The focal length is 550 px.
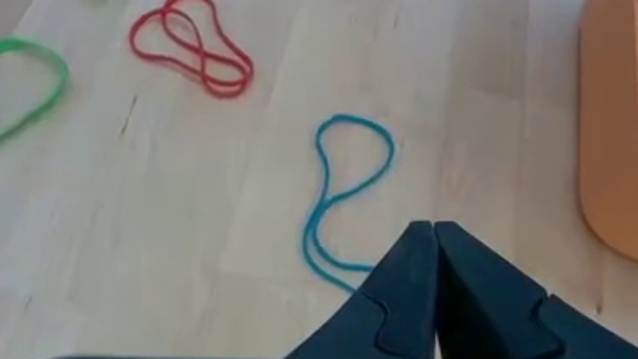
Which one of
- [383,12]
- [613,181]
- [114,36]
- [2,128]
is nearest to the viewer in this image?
[613,181]

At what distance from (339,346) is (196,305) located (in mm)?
201

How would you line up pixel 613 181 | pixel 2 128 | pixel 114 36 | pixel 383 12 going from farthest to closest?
pixel 383 12 > pixel 114 36 > pixel 2 128 > pixel 613 181

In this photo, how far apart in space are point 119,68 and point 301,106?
97 mm

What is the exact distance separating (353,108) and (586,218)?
13.9 centimetres

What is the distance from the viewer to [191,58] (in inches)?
11.90

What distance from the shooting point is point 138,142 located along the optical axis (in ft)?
0.918

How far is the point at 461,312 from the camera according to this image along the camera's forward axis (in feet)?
0.263

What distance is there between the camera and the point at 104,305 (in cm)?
24.8

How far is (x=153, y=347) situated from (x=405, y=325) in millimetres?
201

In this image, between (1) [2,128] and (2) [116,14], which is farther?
(2) [116,14]

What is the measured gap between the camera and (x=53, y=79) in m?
0.290

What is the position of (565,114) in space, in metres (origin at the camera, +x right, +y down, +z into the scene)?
(0.145, -0.038, 0.311)

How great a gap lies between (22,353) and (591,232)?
0.890ft

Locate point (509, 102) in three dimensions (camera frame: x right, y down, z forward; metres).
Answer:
(0.111, -0.045, 0.311)

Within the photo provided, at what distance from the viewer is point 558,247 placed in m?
0.277

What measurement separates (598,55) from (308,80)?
0.159m

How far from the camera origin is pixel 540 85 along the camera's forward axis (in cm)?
31.8

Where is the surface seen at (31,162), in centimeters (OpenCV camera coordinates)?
(-13.5, -0.8, 27.1)

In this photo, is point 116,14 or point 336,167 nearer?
point 336,167

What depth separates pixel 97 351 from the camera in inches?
9.45

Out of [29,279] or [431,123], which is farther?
[431,123]

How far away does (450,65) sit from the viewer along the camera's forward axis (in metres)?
0.318
